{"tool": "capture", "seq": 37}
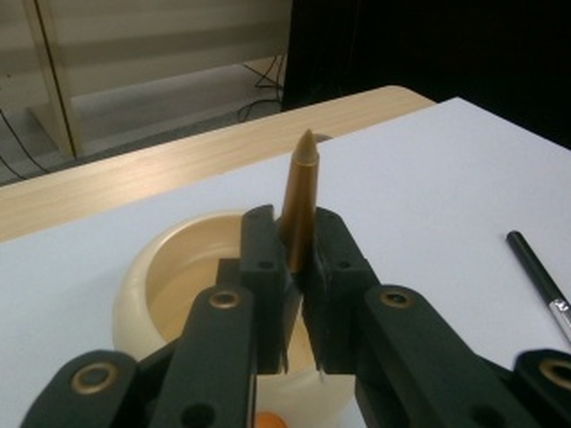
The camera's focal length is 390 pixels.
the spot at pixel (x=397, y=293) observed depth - 76 mm
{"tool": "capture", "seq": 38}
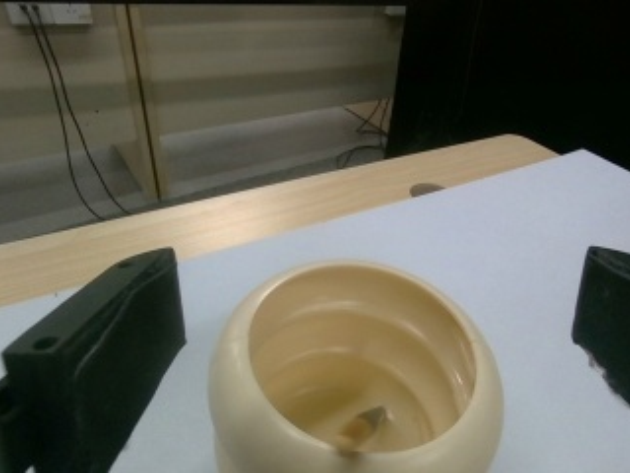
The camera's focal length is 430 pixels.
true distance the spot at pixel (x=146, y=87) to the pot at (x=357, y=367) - 1294 mm
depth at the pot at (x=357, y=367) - 204 mm
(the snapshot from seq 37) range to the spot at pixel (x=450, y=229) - 350 mm
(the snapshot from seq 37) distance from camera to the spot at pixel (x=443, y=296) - 290 mm
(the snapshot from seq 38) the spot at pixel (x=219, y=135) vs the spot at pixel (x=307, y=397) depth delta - 1457 mm
